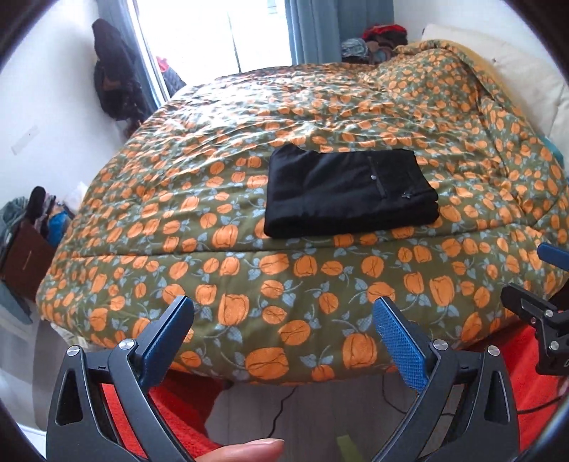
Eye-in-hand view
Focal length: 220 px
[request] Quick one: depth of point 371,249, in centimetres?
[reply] 32.8 cm
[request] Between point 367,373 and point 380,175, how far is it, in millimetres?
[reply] 339 mm
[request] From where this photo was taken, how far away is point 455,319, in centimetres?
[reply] 22.5 cm
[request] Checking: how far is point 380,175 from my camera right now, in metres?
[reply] 0.377 m
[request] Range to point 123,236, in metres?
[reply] 0.420 m
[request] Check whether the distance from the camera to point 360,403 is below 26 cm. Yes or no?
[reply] no
